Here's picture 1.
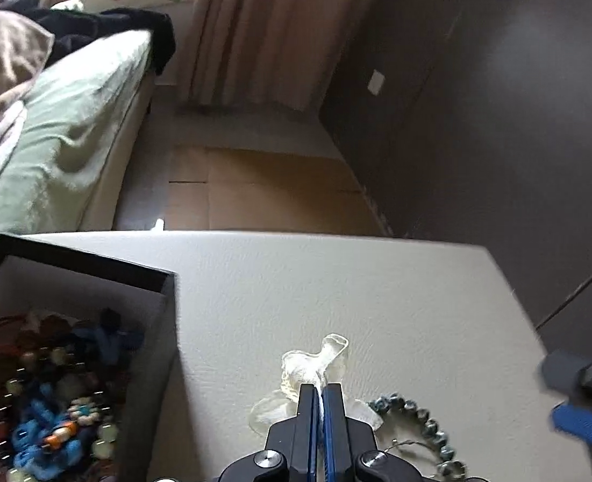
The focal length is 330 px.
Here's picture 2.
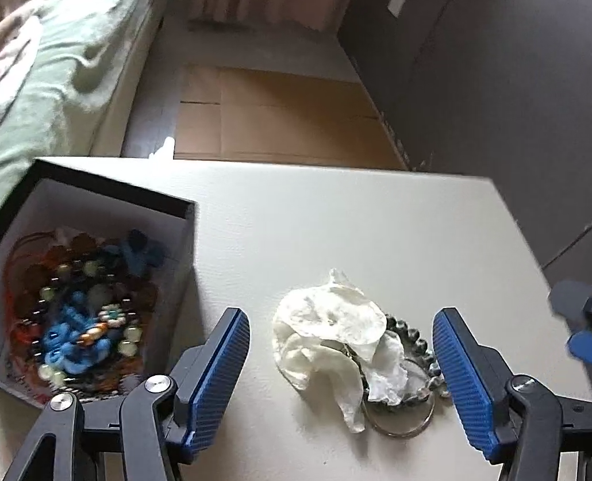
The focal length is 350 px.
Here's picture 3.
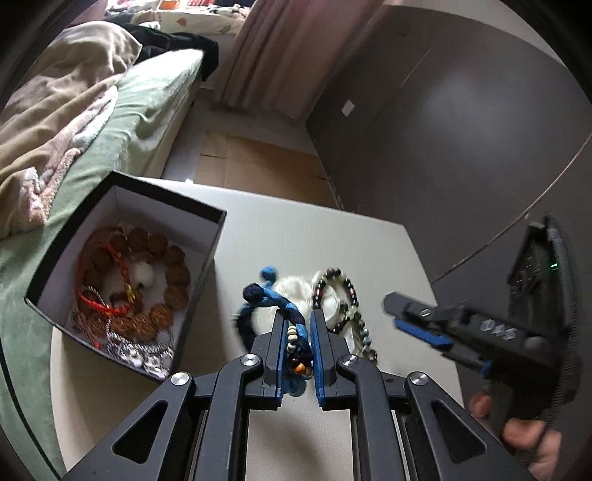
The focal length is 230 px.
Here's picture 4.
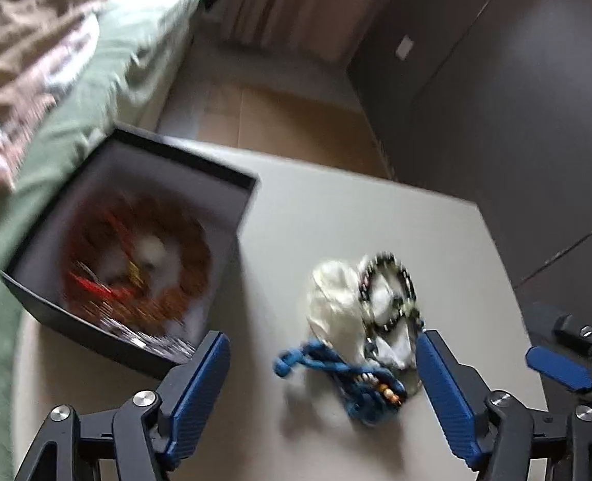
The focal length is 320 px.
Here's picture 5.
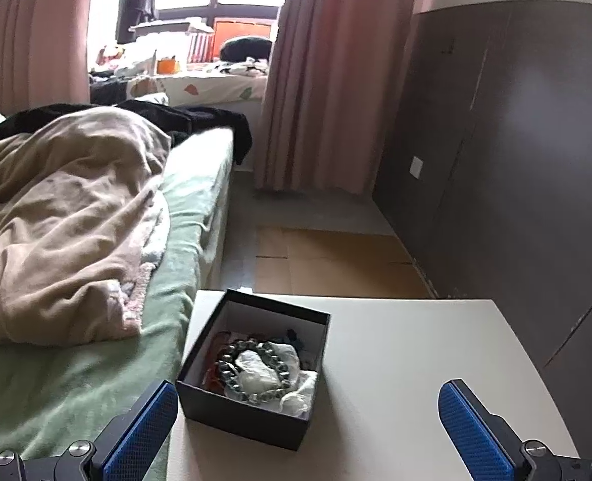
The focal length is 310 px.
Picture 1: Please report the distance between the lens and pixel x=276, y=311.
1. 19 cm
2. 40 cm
1.

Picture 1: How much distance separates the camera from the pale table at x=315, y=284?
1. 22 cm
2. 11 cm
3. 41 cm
1.

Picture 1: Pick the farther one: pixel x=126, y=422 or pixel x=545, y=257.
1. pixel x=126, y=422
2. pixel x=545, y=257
2.

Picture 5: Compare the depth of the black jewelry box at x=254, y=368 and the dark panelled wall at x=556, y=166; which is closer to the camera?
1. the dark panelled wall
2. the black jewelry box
2.

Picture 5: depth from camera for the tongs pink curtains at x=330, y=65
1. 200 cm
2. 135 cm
2.

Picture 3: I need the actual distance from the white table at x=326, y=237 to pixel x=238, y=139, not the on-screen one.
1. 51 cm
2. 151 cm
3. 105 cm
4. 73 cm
3.

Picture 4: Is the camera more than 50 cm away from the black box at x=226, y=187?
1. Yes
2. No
2.

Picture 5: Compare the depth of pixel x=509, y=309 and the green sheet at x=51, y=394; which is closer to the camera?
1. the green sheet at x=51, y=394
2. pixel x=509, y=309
1.

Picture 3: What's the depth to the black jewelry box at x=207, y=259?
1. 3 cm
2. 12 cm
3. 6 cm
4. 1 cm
2.

